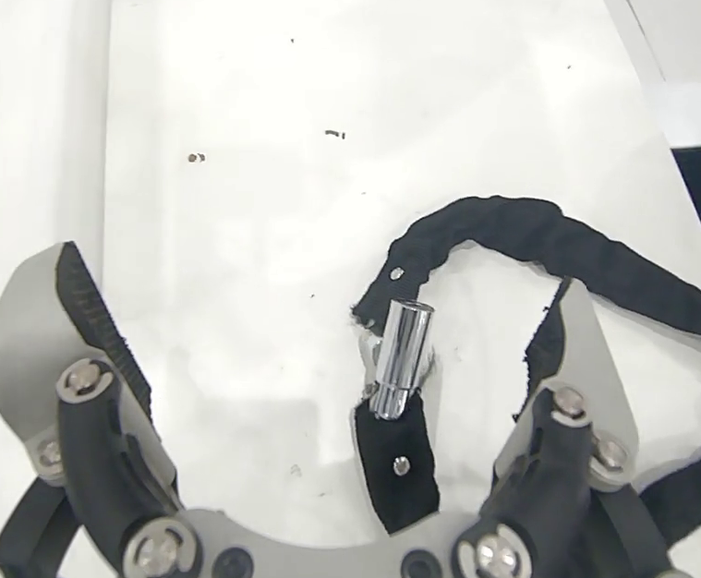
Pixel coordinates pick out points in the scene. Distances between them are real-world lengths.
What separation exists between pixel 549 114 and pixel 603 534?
25.8 cm

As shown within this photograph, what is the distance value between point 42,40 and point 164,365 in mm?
196

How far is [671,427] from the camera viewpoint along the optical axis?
0.718 ft

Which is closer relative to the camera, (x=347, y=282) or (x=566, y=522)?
(x=566, y=522)

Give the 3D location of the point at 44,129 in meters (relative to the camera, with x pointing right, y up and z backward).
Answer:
(-0.158, 0.082, -0.212)

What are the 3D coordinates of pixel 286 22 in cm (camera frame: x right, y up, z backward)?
(-4.2, 17.5, -27.6)

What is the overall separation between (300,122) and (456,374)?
0.164 m

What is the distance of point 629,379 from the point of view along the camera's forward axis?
224 millimetres

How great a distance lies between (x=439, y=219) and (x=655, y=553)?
165 mm

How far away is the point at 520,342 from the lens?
0.739 ft

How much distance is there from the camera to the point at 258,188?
0.238 metres

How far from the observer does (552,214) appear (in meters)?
0.225

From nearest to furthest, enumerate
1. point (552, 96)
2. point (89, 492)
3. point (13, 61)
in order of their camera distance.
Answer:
point (89, 492), point (13, 61), point (552, 96)

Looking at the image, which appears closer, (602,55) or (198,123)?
(198,123)

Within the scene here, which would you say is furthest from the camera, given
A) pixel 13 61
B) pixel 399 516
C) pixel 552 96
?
pixel 552 96

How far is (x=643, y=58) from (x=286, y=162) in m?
1.350

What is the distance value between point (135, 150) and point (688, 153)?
2.255 ft

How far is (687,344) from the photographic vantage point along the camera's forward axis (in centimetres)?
23.2

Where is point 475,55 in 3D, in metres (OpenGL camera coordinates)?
(0.082, 0.152, -0.280)

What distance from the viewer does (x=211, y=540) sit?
0.207 ft

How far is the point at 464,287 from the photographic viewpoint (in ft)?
0.758

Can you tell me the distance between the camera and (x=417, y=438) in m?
0.184

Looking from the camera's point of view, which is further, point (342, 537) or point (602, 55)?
point (602, 55)
